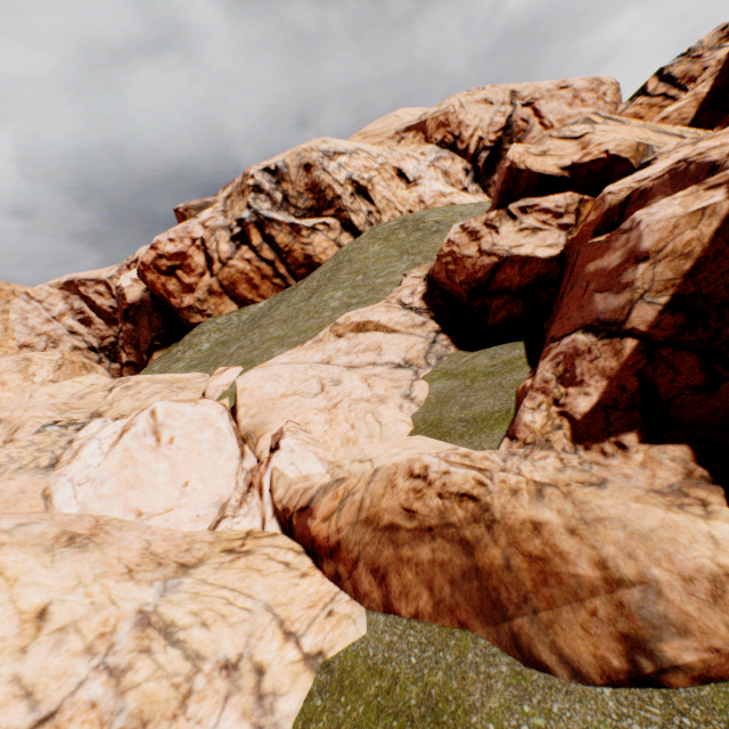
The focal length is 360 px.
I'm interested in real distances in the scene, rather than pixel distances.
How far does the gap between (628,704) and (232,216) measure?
46.0 metres

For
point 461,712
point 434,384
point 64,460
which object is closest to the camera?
point 461,712

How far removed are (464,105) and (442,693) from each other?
6290 cm

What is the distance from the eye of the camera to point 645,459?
539 cm

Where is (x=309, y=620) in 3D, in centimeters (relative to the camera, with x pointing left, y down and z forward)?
(88, 409, 583)

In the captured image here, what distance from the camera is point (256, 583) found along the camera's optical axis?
6.39 meters

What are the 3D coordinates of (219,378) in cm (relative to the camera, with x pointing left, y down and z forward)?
(760, 74, 1906)

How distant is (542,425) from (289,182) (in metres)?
41.9

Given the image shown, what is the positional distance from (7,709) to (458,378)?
11377 mm

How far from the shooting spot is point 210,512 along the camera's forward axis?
344 inches

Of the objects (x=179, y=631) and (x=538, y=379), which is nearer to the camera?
(x=179, y=631)

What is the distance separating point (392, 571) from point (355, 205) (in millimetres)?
41227

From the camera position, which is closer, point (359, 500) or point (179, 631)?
point (179, 631)

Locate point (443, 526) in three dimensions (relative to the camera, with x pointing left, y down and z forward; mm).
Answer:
(-1161, 2380, 5344)

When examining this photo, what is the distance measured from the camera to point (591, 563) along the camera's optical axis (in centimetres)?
400

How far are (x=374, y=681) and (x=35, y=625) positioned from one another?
4429 mm

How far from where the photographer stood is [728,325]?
19.0 feet

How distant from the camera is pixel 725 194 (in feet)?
21.7

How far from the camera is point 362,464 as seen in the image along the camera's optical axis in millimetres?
8773

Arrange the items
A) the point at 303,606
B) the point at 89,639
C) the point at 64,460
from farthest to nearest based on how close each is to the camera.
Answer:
the point at 64,460 → the point at 303,606 → the point at 89,639

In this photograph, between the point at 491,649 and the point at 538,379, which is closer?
the point at 491,649

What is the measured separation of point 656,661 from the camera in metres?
3.41

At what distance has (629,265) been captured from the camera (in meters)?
7.28
